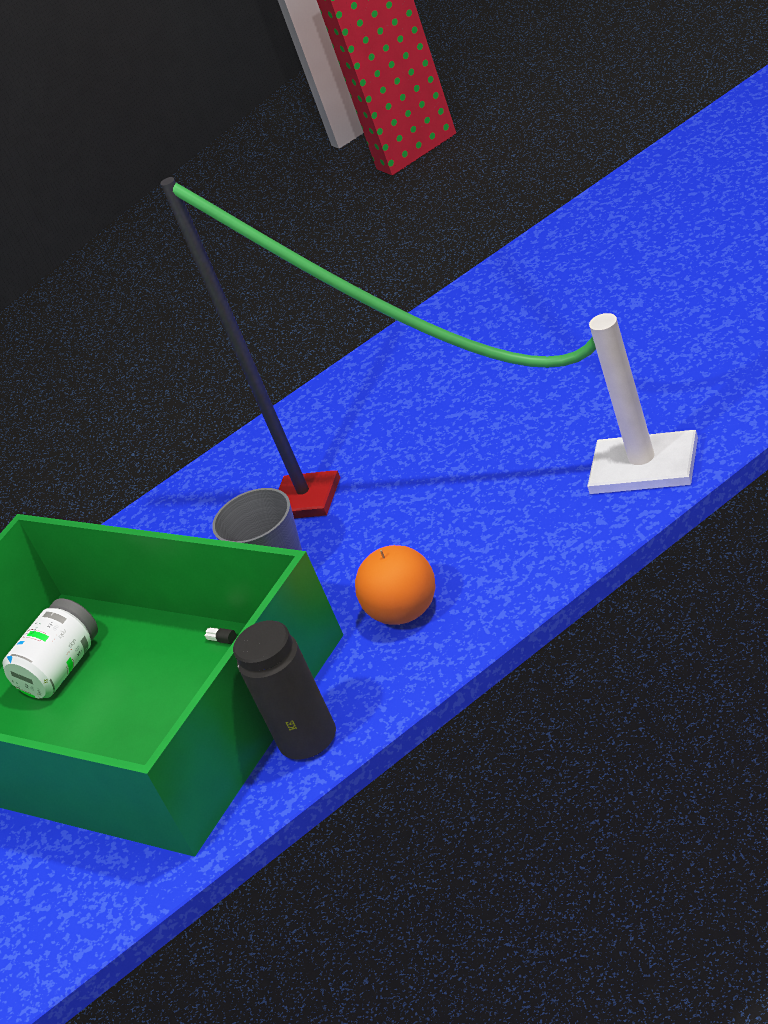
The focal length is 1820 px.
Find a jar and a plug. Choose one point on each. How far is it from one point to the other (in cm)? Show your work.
Jar: pixel (50, 648), depth ≈ 194.9 cm
Plug: pixel (221, 635), depth ≈ 194.3 cm
Offset in the image plane ≈ 18.4 cm
Depth offset = 194.9 - 194.3 = 0.6 cm
Total distance = √(offset in the image plane² + depth offset²) = √(18.4² + 0.6²) = 18.4 cm
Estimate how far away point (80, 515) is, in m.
3.814
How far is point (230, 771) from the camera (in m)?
1.763
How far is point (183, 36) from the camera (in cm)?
485.3
